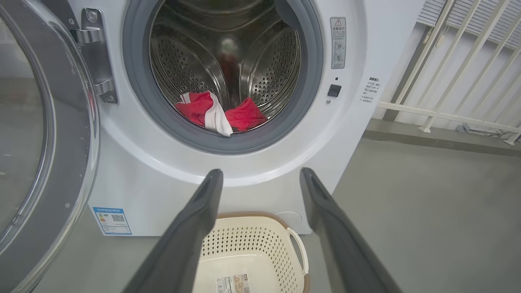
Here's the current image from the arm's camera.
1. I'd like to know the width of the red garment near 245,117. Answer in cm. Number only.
7.6
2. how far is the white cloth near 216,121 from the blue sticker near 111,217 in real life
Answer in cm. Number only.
34.1
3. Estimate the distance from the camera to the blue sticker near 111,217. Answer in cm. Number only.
46.9
